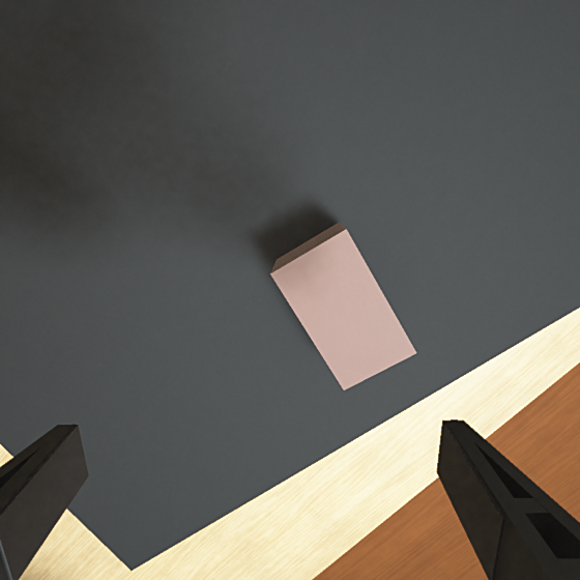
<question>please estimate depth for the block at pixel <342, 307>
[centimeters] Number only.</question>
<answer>20.6</answer>
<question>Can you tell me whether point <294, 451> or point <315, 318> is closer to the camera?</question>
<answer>point <315, 318></answer>
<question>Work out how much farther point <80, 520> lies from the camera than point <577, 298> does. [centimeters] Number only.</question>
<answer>6.3</answer>
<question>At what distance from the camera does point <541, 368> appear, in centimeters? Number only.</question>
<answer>25.5</answer>
